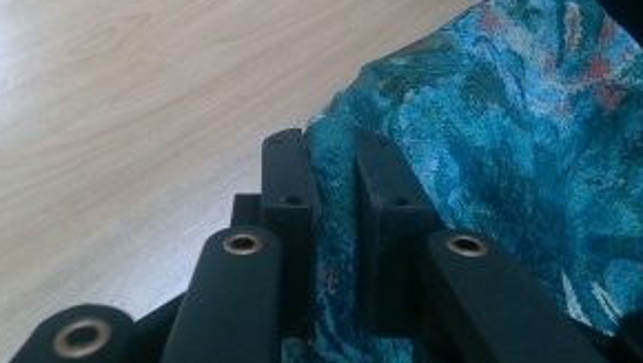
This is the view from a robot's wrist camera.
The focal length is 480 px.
* **the spot at column 98, row 324 compared to the spot at column 380, row 3, nearer:** the spot at column 98, row 324
* **distance camera to the spot at column 284, row 56:** 30.3 centimetres
* **the spot at column 333, row 191 depth from viewpoint:** 9.6 centimetres
* **depth reading for the spot at column 189, row 133:** 24.9 centimetres
